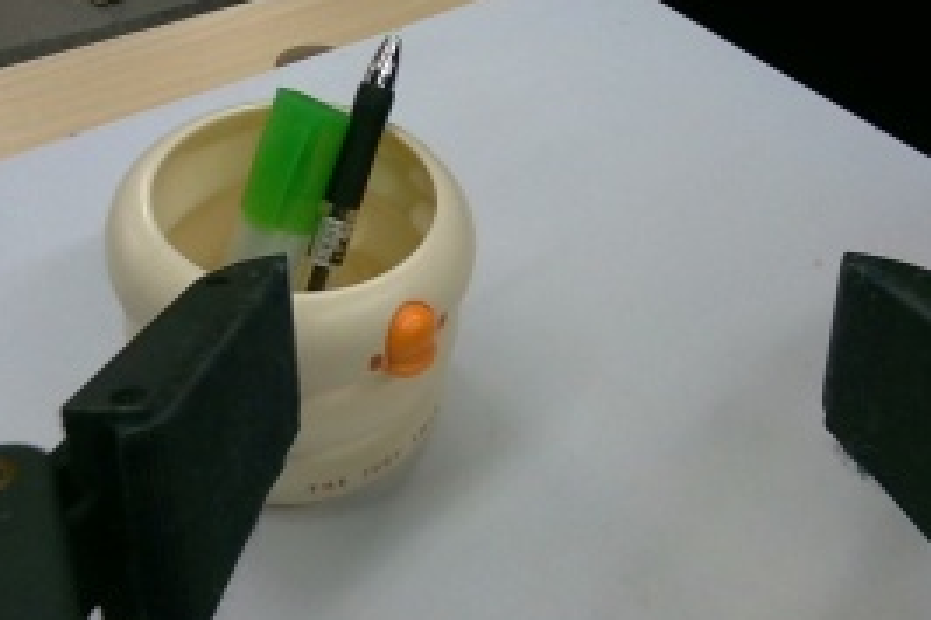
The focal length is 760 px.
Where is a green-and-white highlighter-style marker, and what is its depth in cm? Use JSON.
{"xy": [299, 141], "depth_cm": 22.2}
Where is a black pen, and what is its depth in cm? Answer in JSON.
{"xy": [376, 85], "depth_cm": 22.7}
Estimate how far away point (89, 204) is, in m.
0.326
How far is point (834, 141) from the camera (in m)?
0.470
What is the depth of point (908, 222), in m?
0.424
